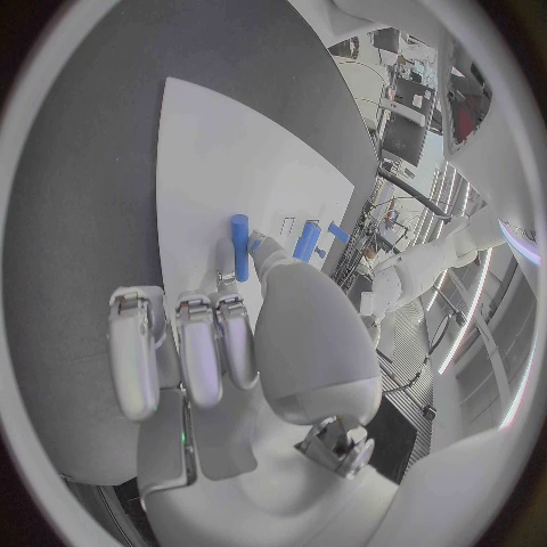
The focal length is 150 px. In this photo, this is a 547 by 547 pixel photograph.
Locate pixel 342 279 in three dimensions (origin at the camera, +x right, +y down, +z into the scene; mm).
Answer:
(400, 32, 773)

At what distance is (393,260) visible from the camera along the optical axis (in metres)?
0.35

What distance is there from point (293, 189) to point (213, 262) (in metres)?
0.10

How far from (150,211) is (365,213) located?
2.385 ft

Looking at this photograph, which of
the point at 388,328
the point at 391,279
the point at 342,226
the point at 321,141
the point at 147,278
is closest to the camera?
the point at 147,278

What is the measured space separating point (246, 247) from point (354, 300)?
916 millimetres

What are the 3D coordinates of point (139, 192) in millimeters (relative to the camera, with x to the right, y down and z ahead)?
(-73, -37, 65)

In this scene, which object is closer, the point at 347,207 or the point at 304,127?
the point at 304,127

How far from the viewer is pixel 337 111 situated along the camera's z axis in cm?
14.9

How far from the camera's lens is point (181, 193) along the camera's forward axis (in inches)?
3.17

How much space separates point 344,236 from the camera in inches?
10.36

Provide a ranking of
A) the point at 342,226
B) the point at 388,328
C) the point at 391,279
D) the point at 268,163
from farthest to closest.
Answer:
the point at 388,328
the point at 342,226
the point at 391,279
the point at 268,163

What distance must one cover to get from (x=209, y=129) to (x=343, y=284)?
86.4cm

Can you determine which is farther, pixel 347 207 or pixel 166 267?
pixel 347 207

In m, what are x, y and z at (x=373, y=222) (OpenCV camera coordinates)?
(0.626, -0.237, 0.774)

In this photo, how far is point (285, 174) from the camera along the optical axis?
0.14 m

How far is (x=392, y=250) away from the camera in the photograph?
3.061ft

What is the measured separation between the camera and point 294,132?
12.2 cm

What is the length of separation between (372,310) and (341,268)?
38.2 centimetres

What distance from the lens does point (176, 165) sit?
70mm

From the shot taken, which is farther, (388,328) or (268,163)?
(388,328)

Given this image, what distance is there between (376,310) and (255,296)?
0.33 m

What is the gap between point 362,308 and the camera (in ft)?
1.13
